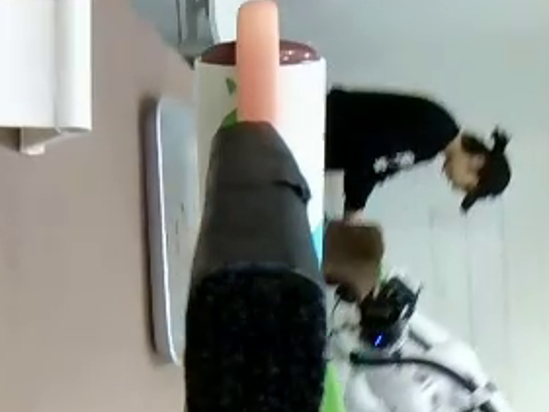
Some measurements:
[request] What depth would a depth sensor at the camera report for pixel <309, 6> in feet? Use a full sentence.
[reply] The photo places pixel <309, 6> at a depth of 13.5 ft.
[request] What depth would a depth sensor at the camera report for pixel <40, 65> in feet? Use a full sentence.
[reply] The photo places pixel <40, 65> at a depth of 1.6 ft.
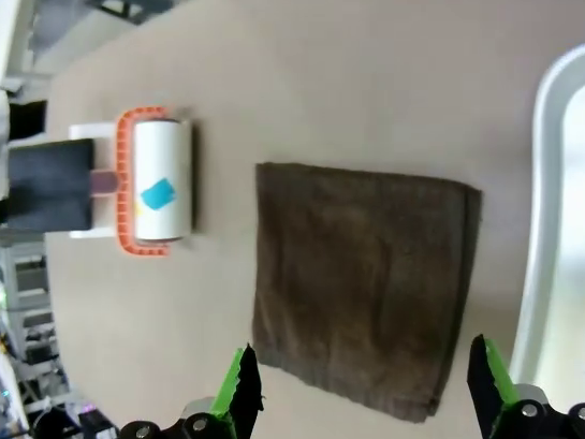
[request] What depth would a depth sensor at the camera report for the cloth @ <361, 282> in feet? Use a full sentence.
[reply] The photo places the cloth @ <361, 282> at a depth of 0.8 ft.
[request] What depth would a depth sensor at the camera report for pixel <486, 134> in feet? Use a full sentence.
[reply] The photo places pixel <486, 134> at a depth of 0.7 ft.
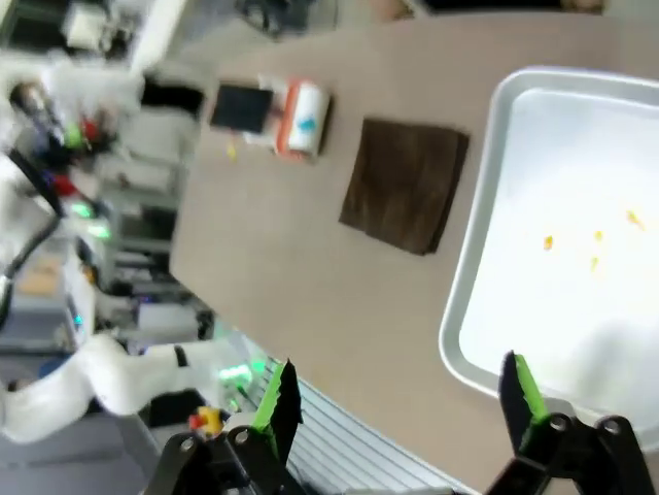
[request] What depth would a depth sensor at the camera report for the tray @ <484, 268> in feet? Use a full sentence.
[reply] The photo places the tray @ <484, 268> at a depth of 1.3 ft.
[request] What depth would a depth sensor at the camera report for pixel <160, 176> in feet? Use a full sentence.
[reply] The photo places pixel <160, 176> at a depth of 8.4 ft.
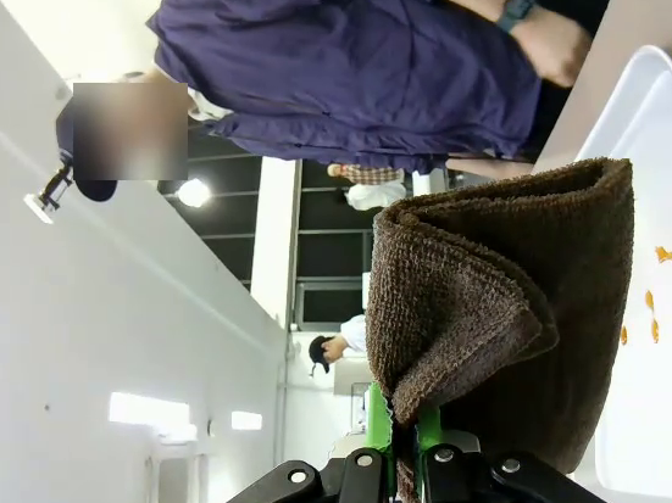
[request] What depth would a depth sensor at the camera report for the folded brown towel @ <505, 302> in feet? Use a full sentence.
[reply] The photo places the folded brown towel @ <505, 302> at a depth of 0.3 ft.
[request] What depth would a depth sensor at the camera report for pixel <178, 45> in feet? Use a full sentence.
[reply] The photo places pixel <178, 45> at a depth of 2.0 ft.
